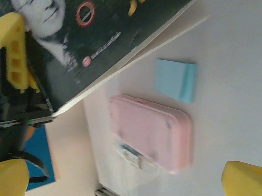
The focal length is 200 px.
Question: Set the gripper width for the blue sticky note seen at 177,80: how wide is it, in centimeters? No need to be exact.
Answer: Around 5 cm, I'd say.

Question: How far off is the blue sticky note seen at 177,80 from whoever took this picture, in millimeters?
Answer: Its depth is about 272 mm.

